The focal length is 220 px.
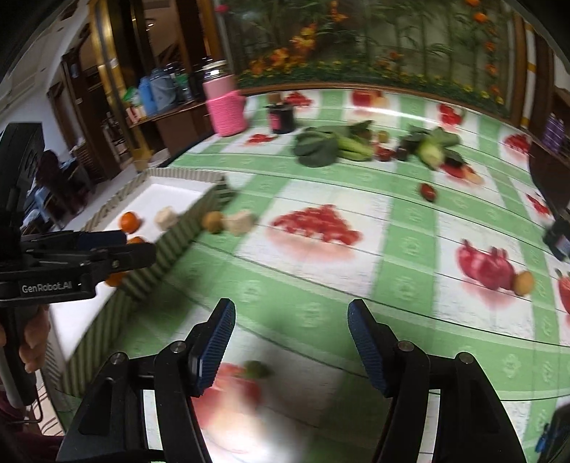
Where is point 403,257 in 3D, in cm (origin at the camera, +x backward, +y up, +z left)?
(-18.5, -2.3, -11.0)

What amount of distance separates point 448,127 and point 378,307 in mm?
455

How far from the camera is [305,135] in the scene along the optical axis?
347mm

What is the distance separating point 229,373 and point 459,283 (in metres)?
0.208

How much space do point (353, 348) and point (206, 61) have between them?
5.721ft

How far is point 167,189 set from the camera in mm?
342

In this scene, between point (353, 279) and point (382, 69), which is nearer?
point (353, 279)

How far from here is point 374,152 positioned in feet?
0.993

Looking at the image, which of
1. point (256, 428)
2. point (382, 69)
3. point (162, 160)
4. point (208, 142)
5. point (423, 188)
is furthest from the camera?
point (162, 160)

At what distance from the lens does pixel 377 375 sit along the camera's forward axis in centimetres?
6.3

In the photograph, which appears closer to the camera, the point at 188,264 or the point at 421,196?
the point at 188,264

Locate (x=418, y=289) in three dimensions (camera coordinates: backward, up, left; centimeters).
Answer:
(-16.1, -4.8, -11.4)

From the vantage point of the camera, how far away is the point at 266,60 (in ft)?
3.414

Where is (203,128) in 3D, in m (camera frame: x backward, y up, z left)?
(-1.341, 0.713, 0.557)

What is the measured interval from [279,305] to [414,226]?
0.528 feet

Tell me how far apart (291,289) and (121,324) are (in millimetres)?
174

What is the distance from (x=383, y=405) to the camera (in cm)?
10.3

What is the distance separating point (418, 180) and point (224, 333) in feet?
0.979

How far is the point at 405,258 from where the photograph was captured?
184mm

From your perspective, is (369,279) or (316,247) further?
(316,247)

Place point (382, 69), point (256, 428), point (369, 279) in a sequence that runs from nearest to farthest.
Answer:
point (256, 428) → point (369, 279) → point (382, 69)

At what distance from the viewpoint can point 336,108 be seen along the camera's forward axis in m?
0.473

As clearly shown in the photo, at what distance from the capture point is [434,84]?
78.2 centimetres
